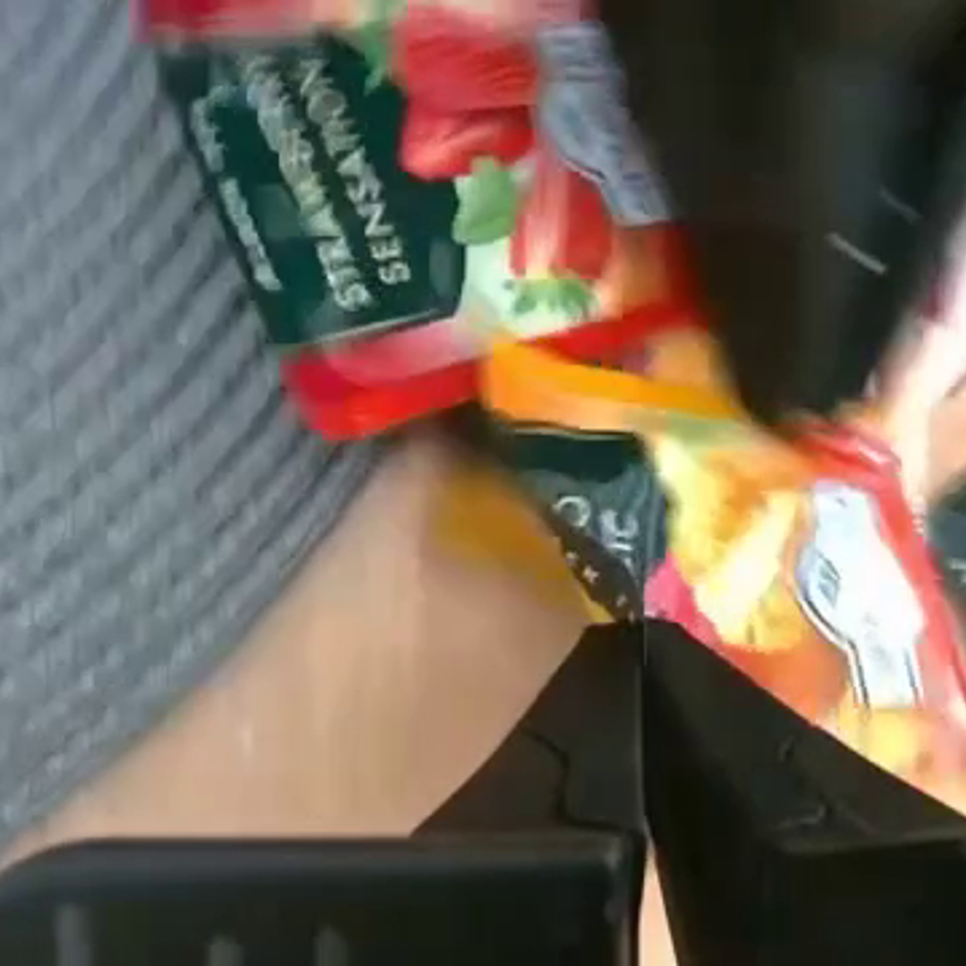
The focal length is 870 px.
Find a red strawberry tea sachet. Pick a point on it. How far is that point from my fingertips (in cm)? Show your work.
Where the fingertips would meet: at (624, 643), depth ≈ 11.0 cm
Red strawberry tea sachet: at (433, 178), depth ≈ 11.5 cm
Ahead = object depth − fingertip depth = 11.5 − 11.0 = 0.5 cm
Right of the fingertips ≈ -2.5 cm
Down from the fingertips ≈ -6.0 cm
Distance = √(ahead² + right² + down²) = √(0.5² + (-2.5)² + (-6.0)²) = 6.5 cm
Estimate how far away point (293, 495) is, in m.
0.112
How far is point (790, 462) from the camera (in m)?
0.130
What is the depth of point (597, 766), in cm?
6.8
